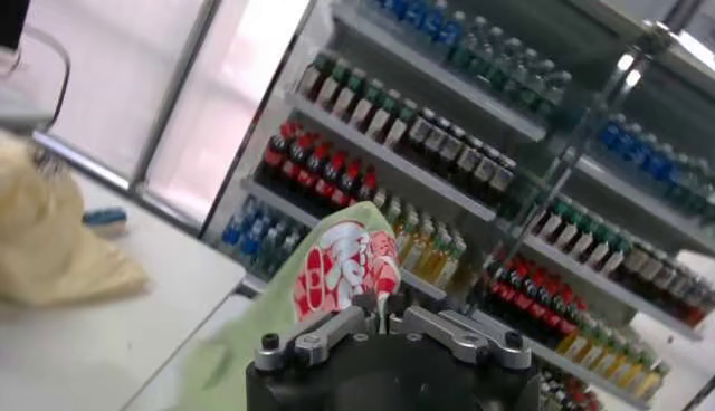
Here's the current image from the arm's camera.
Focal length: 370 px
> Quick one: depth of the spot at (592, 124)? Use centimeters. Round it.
about 120 centimeters
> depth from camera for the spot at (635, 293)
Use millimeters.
about 1456 millimeters
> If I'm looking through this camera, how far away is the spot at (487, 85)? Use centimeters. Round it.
about 139 centimeters
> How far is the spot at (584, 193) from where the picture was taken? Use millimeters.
about 1617 millimeters
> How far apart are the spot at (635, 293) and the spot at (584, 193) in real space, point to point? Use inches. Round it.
about 18 inches
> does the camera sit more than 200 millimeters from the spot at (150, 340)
yes
